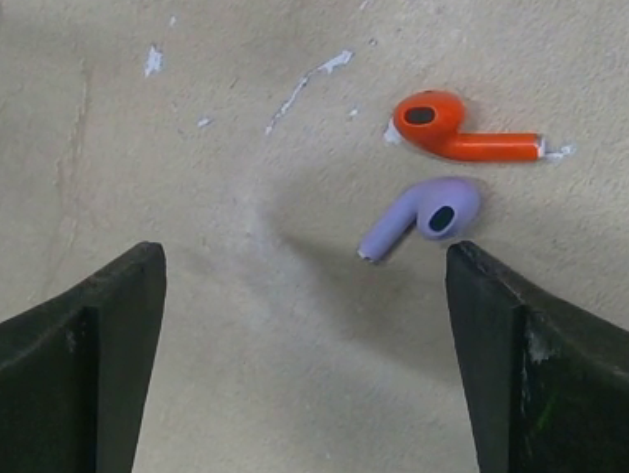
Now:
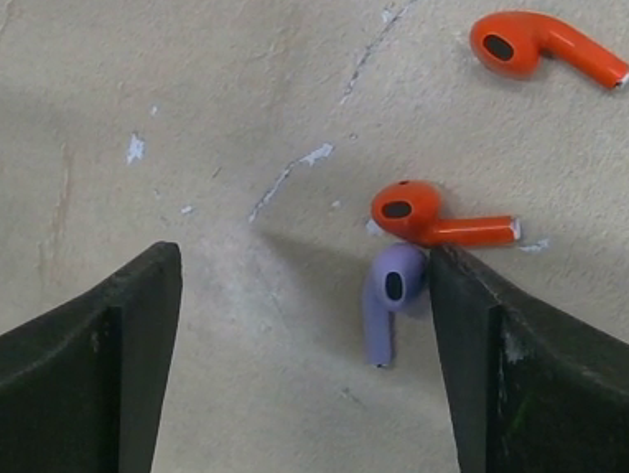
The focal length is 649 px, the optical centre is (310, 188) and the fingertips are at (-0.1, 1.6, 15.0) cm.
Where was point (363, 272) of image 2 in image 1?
[379, 185]
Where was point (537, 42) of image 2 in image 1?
out of view
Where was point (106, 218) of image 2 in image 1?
[123, 133]
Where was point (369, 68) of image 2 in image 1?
out of view
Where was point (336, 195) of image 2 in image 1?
[354, 103]
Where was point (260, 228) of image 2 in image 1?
[277, 139]
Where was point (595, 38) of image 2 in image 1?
out of view
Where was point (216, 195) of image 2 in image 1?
[233, 106]
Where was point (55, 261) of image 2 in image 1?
[73, 178]
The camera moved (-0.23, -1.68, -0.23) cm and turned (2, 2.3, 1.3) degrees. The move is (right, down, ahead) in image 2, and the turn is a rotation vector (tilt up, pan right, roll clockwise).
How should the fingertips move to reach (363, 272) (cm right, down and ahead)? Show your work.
In image 1: (379, 185)
Lens distortion: small
Without the rotation = (379, 185) rotated by (-2, -2.3, -1.3) degrees = (353, 206)
Parallax in y = 206 − 272 = -66 px
Pixels from centre = 206 − 188 = 18 px
Depth = (focal length × move down − pixels from centre × move ahead) / parallax = (649 × (-1.68) − 18 × (-0.23)) / (-66) = (-1090.32 − (-4.14)) / (-66) = -1086.18 / (-66) = 16.5 cm
Right of the camera = (x − centre x) × depth / focal length = (363 − 310) × 16.5 / 649 = 1.3 cm
Down from the camera = (y − centre y) × depth / focal length = (272 − 188) × 16.5 / 649 = 2.1 cm
Offset = (right, down, depth) − fingertips = (1.3, 2.1, 16.5) − (-0.1, 1.6, 15.0) = (1.4, 0.5, 1.5) cm
Between the fingers? maybe
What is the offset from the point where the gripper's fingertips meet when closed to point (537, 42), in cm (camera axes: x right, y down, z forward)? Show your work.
In image 1: out of view, so can't triangulate
Estimated depth ≈ 13.2 cm
Right of the camera = (x − centre x) × depth / focal length = (537 − 310) × 13.2 / 649 = 4.6 cm
Down from the camera = (y − centre y) × depth / focal length = (42 − 188) × 13.2 / 649 = -3.0 cm
Offset = (right, down, depth) − fingertips = (4.6, -3.0, 13.2) − (-0.1, 1.6, 15.0) = (4.7, -4.6, -1.8) cm
Between the fingers? no
